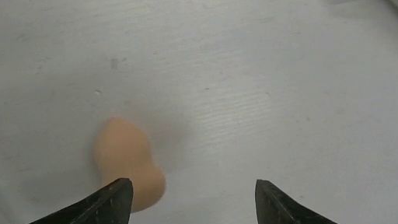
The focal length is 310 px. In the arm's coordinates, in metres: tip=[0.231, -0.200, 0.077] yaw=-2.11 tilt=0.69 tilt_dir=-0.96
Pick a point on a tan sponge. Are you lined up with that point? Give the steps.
Tan sponge: pixel (127, 162)
Going straight down, the gripper lands at: (166, 153)
Error right in the picture ≈ -0.028 m
Error up in the picture ≈ 0.004 m
Picture right, in the arm's axes = (cos(yaw), sin(yaw)) = (cos(-2.11), sin(-2.11)) = (-0.513, -0.858)
Picture up, in the arm's axes = (-sin(yaw), cos(yaw)) = (0.858, -0.513)
Move = error right × picture right + error up × picture up = -0.028 × (-0.513, -0.858) + 0.004 × (0.858, -0.513) = (0.018, 0.022) m
Goal = tip + move = (0.231, -0.200) + (0.018, 0.022) = (0.249, -0.178) m
Distance to move = √(0.018² + 0.022²) = 0.028 m
Lined up (within 0.02 m)? 0.028 ≥ 0.02, so no
